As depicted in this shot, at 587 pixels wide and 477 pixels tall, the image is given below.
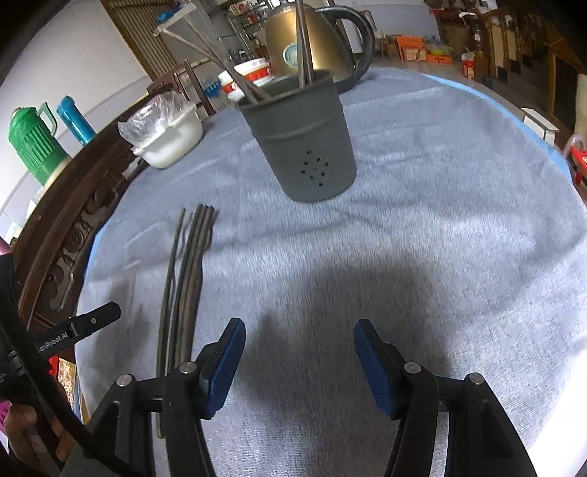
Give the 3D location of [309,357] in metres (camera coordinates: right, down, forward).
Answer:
(0.009, 0.069, 0.122)

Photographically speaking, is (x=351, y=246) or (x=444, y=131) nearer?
(x=351, y=246)

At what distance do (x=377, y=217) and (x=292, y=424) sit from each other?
0.151 meters

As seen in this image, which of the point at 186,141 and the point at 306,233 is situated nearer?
the point at 306,233

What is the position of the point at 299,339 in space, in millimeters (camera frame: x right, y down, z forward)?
(3, 61, 131)

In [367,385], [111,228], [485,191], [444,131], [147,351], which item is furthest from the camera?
[111,228]

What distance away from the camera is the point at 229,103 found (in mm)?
1899

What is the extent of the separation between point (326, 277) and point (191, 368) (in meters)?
0.103

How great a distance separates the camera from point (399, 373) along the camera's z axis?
2.59 inches

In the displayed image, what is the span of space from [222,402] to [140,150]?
503 millimetres

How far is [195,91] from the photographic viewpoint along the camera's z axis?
3.954ft

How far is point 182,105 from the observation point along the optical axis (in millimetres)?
400

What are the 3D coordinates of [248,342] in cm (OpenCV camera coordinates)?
(-3.0, 6.9, 14.0)

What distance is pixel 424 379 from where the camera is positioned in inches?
2.34

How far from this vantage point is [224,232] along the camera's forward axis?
0.713ft

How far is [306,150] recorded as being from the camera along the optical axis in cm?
15.8

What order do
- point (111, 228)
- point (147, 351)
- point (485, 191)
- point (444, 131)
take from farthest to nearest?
1. point (111, 228)
2. point (444, 131)
3. point (147, 351)
4. point (485, 191)

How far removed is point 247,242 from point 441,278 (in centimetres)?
15.2

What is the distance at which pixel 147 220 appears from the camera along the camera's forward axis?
1.048ft

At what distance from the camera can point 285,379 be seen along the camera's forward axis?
11.8cm

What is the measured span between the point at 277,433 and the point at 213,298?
4.44 inches

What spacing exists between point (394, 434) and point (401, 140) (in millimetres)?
259

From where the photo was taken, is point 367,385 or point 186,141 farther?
point 186,141
